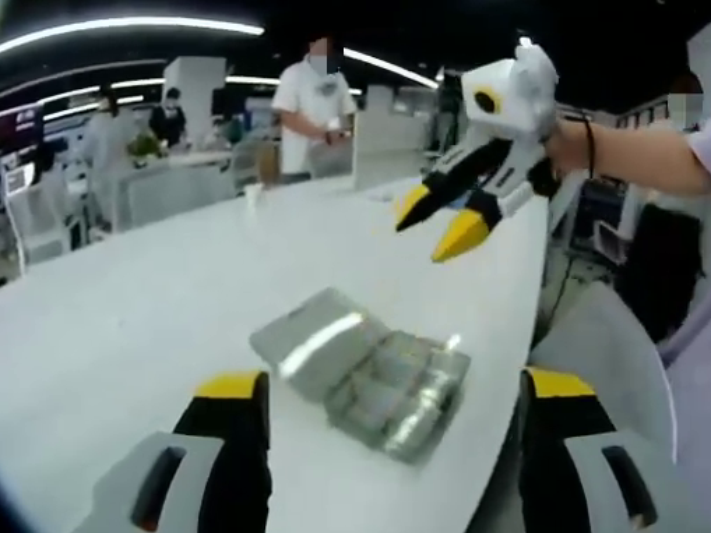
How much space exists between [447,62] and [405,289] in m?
5.581

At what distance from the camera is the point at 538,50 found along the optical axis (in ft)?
0.529

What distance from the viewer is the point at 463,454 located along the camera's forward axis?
0.270m

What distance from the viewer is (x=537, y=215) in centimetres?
115.6

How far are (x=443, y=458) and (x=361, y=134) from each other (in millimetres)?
1238

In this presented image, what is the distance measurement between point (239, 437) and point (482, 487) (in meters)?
0.291

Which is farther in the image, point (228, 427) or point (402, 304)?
point (402, 304)

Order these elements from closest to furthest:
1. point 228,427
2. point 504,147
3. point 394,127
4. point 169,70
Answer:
point 228,427, point 504,147, point 394,127, point 169,70

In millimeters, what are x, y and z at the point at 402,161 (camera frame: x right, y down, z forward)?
(258, -587, 1569)

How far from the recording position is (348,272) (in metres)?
0.652

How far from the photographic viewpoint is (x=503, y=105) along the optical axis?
0.630ft

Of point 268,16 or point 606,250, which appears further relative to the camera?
point 268,16

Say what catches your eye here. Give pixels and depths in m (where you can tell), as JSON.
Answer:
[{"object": "clear plastic compartment box", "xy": [397, 395]}, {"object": "person", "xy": [310, 96], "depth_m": 1.512}, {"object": "white table", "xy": [126, 327]}]

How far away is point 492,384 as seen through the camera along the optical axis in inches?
14.24

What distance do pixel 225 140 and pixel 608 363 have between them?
4.311 meters

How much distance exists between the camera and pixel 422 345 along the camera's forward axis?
381 millimetres

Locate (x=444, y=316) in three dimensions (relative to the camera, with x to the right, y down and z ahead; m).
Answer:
(0.159, 0.091, 0.514)

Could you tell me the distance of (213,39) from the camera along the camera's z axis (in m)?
3.786
